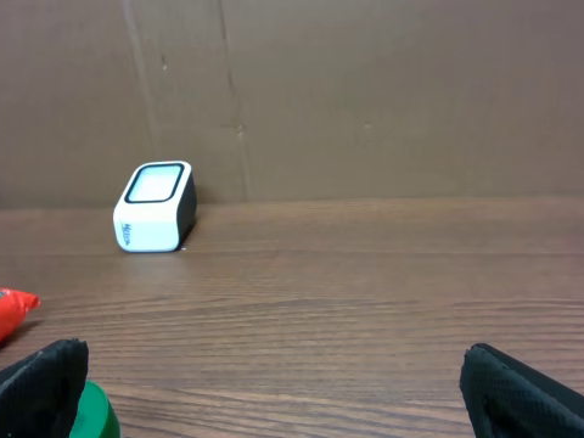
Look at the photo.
From the wrist camera's point of view, how high or low is the green-lidded jar relative to the gripper's aim? down 11 centimeters
Compared with the jaws, is the green-lidded jar on the left or the right? left
What's the approach-axis offset to the green-lidded jar from the fingertips? approximately 7 centimeters
